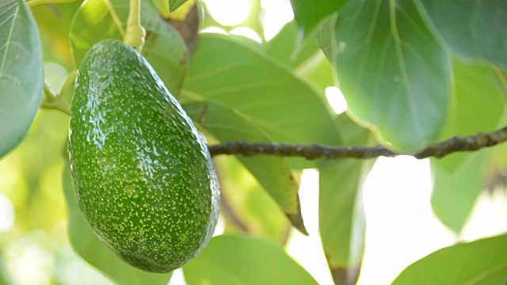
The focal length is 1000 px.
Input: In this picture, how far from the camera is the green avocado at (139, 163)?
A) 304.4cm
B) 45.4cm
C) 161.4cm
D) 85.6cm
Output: B
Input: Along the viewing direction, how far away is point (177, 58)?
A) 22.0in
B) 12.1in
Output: A
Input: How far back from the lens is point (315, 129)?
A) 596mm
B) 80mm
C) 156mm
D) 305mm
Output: A
